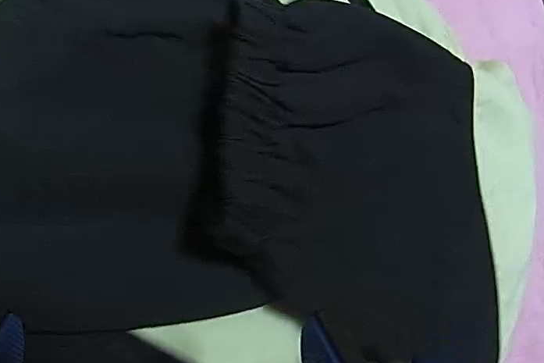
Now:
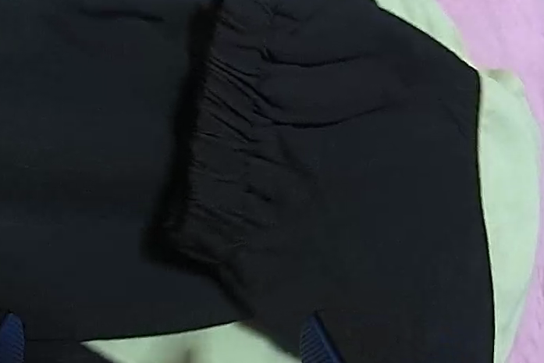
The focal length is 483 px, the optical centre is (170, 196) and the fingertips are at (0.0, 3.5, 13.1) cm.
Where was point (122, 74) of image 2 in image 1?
[151, 93]
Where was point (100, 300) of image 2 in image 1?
[139, 294]
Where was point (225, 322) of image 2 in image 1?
[255, 306]
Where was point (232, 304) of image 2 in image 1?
[261, 290]
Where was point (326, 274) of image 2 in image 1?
[341, 262]
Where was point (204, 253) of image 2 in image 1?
[238, 246]
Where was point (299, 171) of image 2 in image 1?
[313, 167]
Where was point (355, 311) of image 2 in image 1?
[369, 294]
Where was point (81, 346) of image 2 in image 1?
[127, 334]
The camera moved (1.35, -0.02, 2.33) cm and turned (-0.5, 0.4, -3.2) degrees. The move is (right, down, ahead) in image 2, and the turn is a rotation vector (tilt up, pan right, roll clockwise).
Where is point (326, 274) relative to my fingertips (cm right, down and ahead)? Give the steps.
In image 1: (341, 262)
Lens distortion: too large to triangulate
Depth ~ 21.2 cm
Right of the camera ~ 7.2 cm
Down from the camera ~ 3.6 cm
From the fingertips = (right, down, depth) - fingertips = (7.2, 3.6, 21.2) - (0.0, 3.5, 13.1) = (7.2, 0.1, 8.1) cm
Between the fingers? no
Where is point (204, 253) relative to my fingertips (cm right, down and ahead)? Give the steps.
In image 1: (238, 246)
Lens distortion: small
Without the rotation = (238, 246) rotated by (0.5, -0.4, 3.2) degrees = (232, 245)
Shift in x = 232 - 204 = 28 px
Pixels from centre = 232 - 170 = 62 px
Depth = (focal length * move right - pixels from centre * move ahead) / shift = (483 * 1.35 - 62 * 2.33) / 28 = (652.05 - 144.46) / 28 = 507.59 / 28 = 18.1 cm
Right of the camera = (x - centre x) * depth / focal length = (204 - 170) * 18.1 / 483 = 1.3 cm
Down from the camera = (y - centre y) * depth / focal length = (253 - 196) * 18.1 / 483 = 2.1 cm
From the fingertips = (right, down, depth) - fingertips = (1.3, 2.1, 18.1) - (0.0, 3.5, 13.1) = (1.3, -1.4, 5.0) cm
Between the fingers? no
